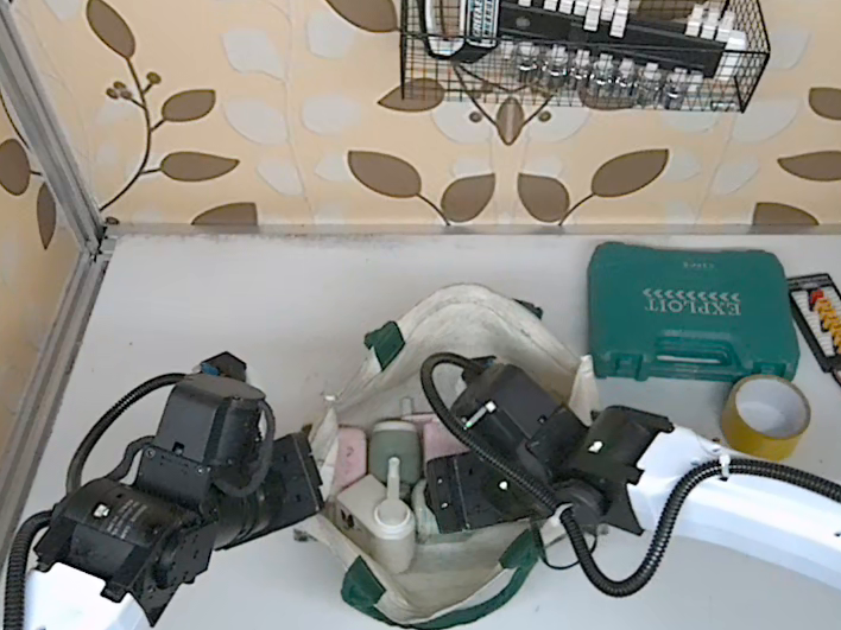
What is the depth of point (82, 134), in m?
1.139
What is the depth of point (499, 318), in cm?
85.3
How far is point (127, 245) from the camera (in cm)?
122.1
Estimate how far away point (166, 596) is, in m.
0.527
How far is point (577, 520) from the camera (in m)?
0.604
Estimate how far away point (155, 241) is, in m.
1.216
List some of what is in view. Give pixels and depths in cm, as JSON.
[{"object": "green plastic tool case", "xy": [658, 313], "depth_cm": 106.7}, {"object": "black socket wrench set", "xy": [560, 38], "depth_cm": 86.6}]
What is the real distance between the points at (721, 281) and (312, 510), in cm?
65.4
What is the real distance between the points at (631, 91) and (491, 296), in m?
0.266
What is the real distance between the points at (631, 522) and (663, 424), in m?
0.071
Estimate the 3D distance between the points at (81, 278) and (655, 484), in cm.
94.7
